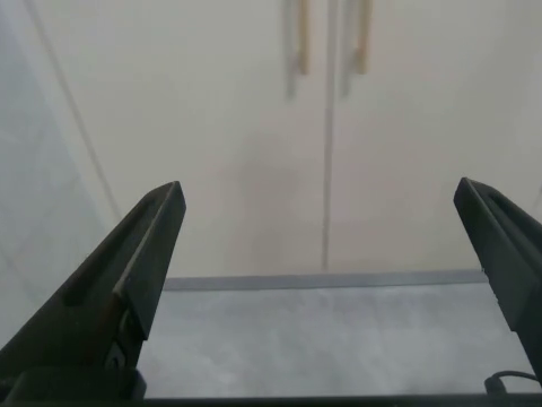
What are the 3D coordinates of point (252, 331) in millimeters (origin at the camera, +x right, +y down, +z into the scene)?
(-40, 280, 802)

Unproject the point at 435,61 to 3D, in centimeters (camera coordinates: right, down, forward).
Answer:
(23.6, -20.4, 51.6)

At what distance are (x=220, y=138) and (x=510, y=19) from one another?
448mm

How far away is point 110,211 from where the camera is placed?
2.264 feet

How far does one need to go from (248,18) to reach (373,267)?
0.540 meters

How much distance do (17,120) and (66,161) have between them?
10.2 cm

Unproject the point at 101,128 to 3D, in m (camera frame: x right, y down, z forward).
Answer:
(-0.264, -0.117, 0.591)

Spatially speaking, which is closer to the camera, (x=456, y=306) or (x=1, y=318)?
(x=1, y=318)

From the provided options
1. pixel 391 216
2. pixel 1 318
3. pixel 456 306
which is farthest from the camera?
pixel 456 306

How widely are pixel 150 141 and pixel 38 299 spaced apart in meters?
0.282

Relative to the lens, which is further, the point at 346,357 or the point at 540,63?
the point at 346,357

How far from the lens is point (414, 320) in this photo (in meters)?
0.788

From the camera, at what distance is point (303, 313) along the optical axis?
2.721 feet

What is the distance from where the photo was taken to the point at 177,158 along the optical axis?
622mm

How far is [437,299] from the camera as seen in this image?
825 mm

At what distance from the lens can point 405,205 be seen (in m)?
0.676

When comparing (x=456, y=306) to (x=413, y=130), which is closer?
(x=413, y=130)

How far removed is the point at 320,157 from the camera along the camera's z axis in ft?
2.024

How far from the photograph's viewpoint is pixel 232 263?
2.539ft

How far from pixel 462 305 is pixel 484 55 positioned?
550 mm

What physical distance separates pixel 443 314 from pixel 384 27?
61.6cm

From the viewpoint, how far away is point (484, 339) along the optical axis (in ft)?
2.418

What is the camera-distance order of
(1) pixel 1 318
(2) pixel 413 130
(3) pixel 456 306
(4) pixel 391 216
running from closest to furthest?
(1) pixel 1 318, (2) pixel 413 130, (4) pixel 391 216, (3) pixel 456 306
